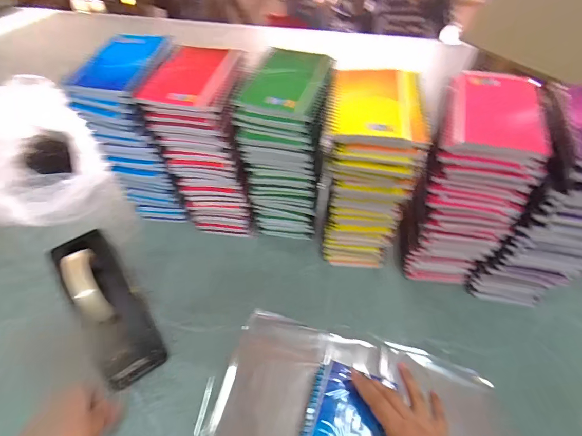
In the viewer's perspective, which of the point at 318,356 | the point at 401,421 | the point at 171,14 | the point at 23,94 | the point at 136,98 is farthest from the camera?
the point at 171,14

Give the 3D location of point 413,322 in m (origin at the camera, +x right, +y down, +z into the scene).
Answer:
(0.186, 0.159, 0.515)

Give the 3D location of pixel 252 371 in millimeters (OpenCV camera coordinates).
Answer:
(-51, 205, 455)

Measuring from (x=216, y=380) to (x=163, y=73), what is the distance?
1.336ft

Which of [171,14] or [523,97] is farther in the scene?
[171,14]

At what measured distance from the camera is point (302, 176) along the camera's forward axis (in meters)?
0.47

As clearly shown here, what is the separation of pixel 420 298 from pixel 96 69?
0.56 m

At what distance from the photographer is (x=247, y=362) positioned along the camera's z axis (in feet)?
1.51

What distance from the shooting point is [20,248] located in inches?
23.27

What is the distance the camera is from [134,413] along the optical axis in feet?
1.42

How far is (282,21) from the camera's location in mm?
2140

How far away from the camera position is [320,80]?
16.59 inches

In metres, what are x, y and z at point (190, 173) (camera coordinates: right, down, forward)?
(-0.146, -0.065, 0.495)

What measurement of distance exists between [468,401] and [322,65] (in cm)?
46.6

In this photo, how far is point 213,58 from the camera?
18.21 inches

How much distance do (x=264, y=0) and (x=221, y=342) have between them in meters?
2.35

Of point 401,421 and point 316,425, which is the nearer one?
point 401,421

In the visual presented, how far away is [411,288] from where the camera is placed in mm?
531

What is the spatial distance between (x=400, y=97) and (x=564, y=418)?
17.70 inches

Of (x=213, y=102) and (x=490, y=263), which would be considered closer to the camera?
(x=213, y=102)

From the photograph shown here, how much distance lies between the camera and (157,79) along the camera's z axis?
43.2cm

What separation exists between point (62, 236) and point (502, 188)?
0.68 metres

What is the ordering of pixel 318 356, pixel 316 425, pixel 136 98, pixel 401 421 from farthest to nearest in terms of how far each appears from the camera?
pixel 318 356 → pixel 136 98 → pixel 316 425 → pixel 401 421
